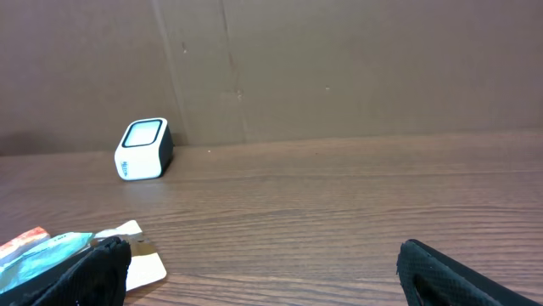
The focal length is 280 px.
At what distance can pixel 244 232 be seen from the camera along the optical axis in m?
0.375

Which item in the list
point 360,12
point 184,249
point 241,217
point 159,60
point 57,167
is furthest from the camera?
point 57,167

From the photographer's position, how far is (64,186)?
0.564 m

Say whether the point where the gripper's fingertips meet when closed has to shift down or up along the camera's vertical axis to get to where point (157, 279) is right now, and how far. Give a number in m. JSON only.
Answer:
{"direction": "down", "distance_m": 0.109}

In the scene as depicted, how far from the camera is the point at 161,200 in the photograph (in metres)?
0.472

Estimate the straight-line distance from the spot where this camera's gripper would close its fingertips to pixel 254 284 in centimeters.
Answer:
23.2

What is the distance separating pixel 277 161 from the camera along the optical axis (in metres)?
0.551

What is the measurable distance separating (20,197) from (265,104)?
1.744 ft

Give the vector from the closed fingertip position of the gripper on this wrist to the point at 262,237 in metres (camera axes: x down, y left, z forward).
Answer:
(0.078, 0.008, 0.268)

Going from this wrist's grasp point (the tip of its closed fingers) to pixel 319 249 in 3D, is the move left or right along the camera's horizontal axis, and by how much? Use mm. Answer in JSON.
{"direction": "right", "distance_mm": 61}

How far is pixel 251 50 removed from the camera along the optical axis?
564 millimetres

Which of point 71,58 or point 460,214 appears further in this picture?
point 71,58

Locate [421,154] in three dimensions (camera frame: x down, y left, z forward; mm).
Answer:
(4, -281, 506)

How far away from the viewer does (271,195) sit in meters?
0.445

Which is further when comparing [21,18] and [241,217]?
[21,18]

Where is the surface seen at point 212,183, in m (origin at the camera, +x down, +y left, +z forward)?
(0.057, 0.103, 0.505)

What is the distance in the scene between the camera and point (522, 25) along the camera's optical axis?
0.478 m

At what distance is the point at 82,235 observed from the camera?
0.340 m

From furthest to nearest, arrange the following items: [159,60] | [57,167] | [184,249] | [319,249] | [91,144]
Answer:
[91,144]
[57,167]
[159,60]
[184,249]
[319,249]

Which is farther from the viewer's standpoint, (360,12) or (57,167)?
(57,167)

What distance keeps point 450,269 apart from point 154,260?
13.23 inches

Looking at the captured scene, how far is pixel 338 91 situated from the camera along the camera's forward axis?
57.3cm

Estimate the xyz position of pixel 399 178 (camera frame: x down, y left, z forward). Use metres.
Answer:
(0.043, -0.212, 0.447)

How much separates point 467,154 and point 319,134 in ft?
0.918

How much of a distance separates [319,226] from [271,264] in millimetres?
87

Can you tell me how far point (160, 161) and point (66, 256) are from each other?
246 millimetres

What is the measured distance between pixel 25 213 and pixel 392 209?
2.018 ft
